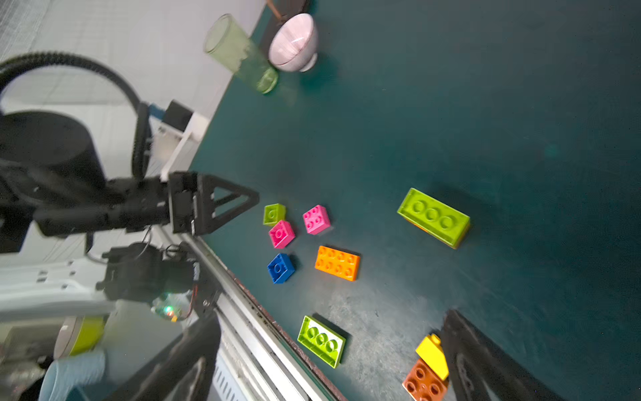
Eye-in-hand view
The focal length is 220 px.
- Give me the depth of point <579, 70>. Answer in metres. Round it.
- Maybe 0.25 m.
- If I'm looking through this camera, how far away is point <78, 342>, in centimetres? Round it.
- 59 cm, roughly.
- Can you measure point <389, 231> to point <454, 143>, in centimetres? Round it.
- Estimated: 13 cm.
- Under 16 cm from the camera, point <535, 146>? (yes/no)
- no
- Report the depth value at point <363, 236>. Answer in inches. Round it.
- It's roughly 13 in from the lens.
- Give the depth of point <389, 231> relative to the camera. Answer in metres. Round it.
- It's roughly 0.30 m from the lens.
